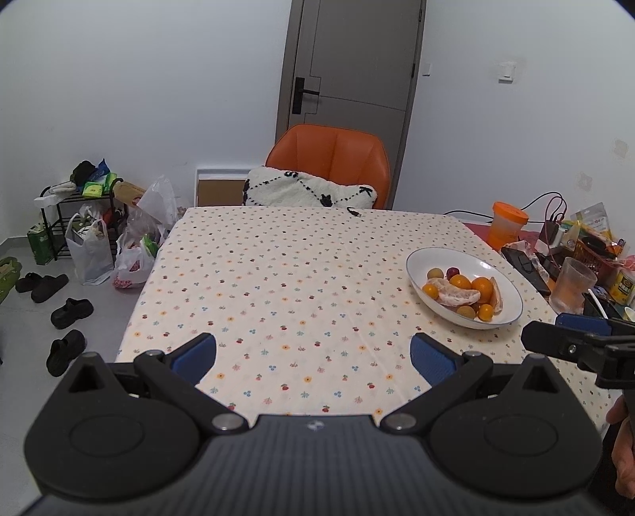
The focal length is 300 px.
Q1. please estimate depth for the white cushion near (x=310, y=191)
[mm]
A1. Maybe 1001mm.

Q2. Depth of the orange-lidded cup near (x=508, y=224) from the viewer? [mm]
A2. It's 597mm away.

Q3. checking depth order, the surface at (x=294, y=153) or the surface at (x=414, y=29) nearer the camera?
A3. The surface at (x=294, y=153), it seems.

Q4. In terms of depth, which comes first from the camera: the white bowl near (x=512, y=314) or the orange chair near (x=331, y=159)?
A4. I'd say the white bowl.

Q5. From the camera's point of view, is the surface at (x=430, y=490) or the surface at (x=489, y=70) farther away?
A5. the surface at (x=489, y=70)

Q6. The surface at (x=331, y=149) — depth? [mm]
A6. It's roughly 1083mm from the lens.

